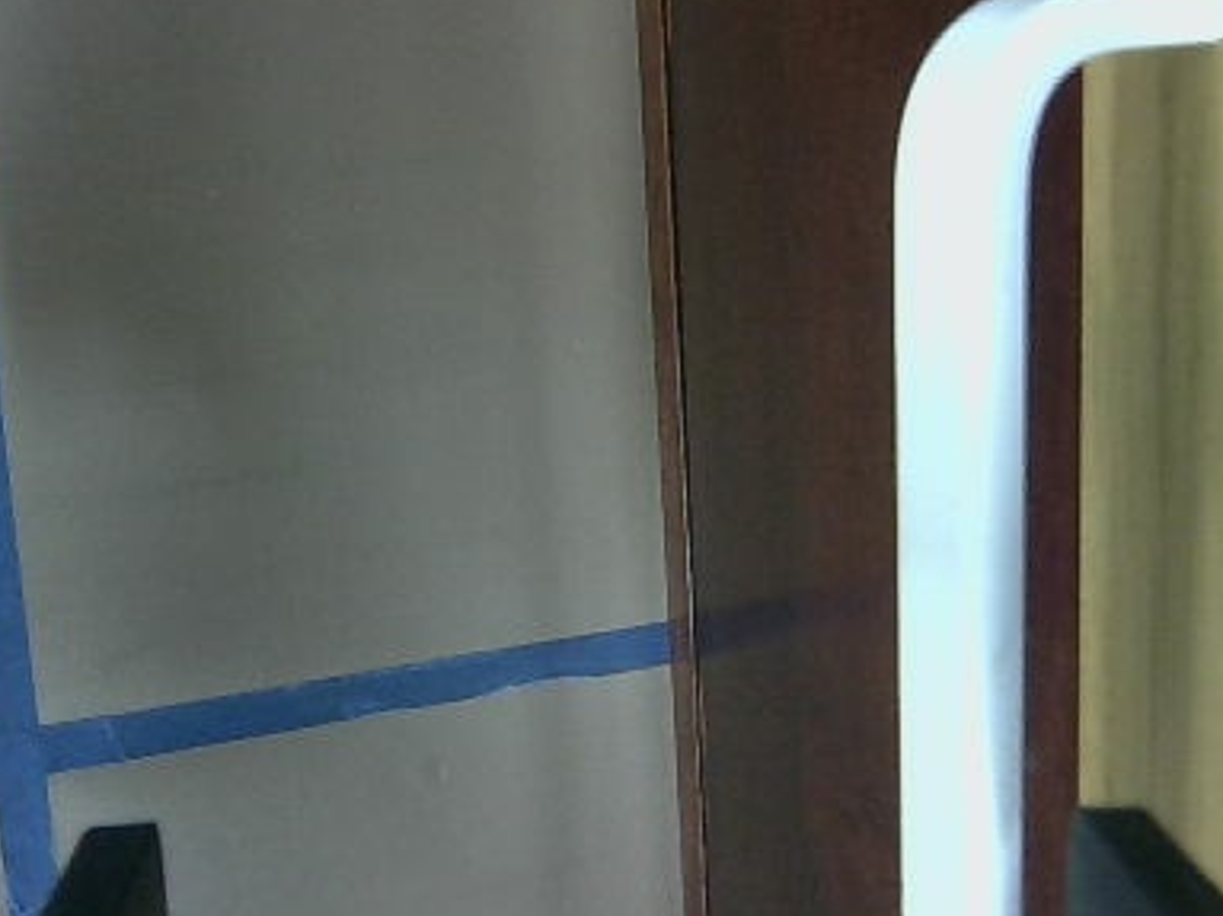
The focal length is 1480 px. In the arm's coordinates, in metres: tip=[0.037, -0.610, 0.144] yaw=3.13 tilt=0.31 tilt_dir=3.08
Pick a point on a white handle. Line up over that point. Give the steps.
White handle: pixel (988, 75)
Going straight down, the gripper lands at: (332, 516)
Error right in the image ≈ 0.033 m
Error up in the image ≈ 0.082 m
Image right, in the arm's axes = (cos(yaw), sin(yaw)) = (cos(3.13), sin(3.13)) = (-1.000, 0.012)
Image up, in the arm's axes = (-sin(yaw), cos(yaw)) = (-0.012, -1.000)
Move = error right × image right + error up × image up = 0.033 × (-1.000, 0.012) + 0.082 × (-0.012, -1.000) = (-0.034, -0.082) m
New position = tip + move = (0.037, -0.610) + (-0.034, -0.082) = (0.003, -0.692) m
Length of the move = √((-0.034)² + (-0.082)²) = 0.089 m
Already lined up (within 0.02 m)? 0.089 ≥ 0.02, so no
